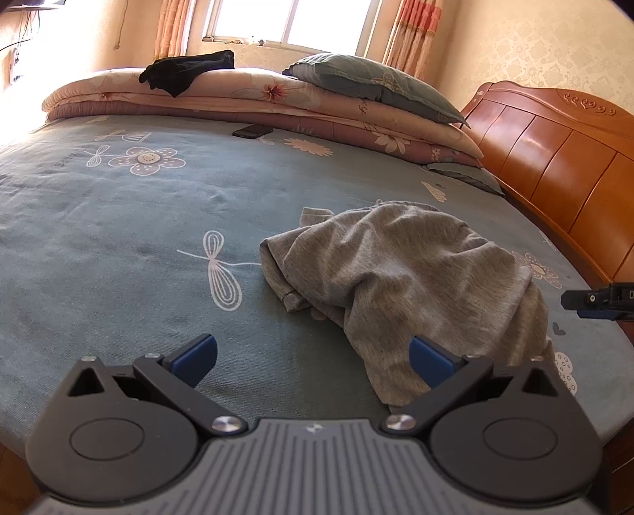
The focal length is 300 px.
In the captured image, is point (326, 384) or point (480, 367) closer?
point (480, 367)

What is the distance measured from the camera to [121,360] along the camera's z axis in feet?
0.667

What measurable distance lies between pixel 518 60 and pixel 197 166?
187.8 centimetres

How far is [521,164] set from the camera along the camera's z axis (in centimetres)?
101.8

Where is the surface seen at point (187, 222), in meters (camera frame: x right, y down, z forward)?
(-0.173, -0.062, 0.377)

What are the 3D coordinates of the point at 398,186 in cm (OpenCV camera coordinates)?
(22.0, -21.1, 72.8)

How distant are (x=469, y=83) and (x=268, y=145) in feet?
6.113

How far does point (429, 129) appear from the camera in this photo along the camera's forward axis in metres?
1.013

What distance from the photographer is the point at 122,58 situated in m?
1.621

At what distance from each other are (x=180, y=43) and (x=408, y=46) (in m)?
1.885

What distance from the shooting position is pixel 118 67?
64.06 inches

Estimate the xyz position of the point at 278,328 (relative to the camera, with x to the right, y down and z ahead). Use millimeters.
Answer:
(-34, 59, 279)

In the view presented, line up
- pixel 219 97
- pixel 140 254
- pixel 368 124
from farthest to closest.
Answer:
pixel 368 124 > pixel 219 97 > pixel 140 254

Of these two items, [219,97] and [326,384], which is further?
[219,97]

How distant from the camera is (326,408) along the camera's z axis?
8.85 inches

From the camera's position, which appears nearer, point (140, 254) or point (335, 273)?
point (335, 273)

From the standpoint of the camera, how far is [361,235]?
0.276m

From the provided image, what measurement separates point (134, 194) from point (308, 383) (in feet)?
1.305

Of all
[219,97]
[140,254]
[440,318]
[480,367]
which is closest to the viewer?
[480,367]

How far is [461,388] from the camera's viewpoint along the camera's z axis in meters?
0.071

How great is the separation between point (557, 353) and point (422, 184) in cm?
62.0

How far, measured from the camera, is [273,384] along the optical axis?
0.759 ft

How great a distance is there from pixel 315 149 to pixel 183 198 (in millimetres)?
516
